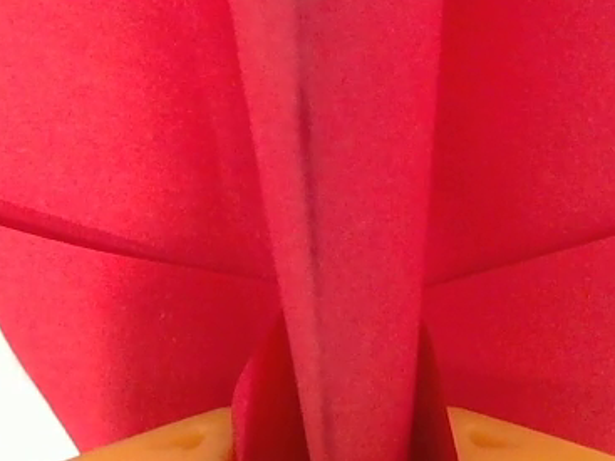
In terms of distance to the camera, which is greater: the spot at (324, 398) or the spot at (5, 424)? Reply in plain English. The spot at (5, 424) is deeper.
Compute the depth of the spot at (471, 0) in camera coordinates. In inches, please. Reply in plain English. Around 3.1 inches.
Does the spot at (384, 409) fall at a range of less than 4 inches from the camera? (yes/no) Yes
